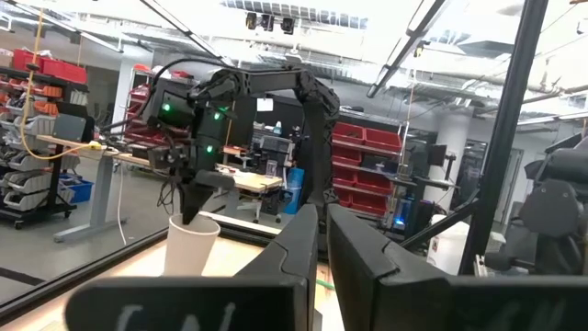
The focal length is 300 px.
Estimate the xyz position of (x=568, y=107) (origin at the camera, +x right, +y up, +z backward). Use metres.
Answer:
(3.787, 0.850, -4.100)

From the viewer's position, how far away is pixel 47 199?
8.777 feet

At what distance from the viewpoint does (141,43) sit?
5.171 meters

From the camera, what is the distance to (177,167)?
480 mm

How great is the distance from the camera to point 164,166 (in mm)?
472

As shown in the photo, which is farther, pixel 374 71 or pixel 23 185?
pixel 374 71

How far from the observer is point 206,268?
1.948 feet

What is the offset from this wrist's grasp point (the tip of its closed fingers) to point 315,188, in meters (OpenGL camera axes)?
(0.037, -0.030, -0.633)

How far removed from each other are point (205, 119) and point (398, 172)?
3614 millimetres

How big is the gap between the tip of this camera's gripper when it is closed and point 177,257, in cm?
43.4

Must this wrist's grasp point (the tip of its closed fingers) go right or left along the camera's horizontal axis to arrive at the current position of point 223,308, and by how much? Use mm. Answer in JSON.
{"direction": "left", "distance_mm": 19}

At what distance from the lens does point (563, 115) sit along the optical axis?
13.793ft

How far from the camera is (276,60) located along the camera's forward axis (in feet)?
16.543

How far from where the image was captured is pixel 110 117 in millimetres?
4982

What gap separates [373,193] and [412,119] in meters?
1.582

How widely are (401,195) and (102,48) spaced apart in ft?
17.574

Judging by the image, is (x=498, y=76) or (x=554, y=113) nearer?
(x=498, y=76)

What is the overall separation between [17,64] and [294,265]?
11.195 ft

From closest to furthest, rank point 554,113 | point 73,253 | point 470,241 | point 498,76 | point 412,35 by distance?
point 470,241 < point 73,253 < point 412,35 < point 498,76 < point 554,113

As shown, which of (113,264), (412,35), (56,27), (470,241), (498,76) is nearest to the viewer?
(113,264)

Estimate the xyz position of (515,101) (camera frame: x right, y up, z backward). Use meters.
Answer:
(0.507, 0.154, -0.680)

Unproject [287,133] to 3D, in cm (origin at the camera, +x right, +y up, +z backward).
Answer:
(-14.7, 53.8, -467.5)

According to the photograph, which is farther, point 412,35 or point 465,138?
point 465,138

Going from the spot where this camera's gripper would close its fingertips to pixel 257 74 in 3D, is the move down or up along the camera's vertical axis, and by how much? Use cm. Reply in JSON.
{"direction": "up", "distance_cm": 19.7}

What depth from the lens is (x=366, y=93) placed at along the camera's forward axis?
501.7 cm

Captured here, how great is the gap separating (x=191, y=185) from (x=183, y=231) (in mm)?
78

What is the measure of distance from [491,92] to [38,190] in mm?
5650
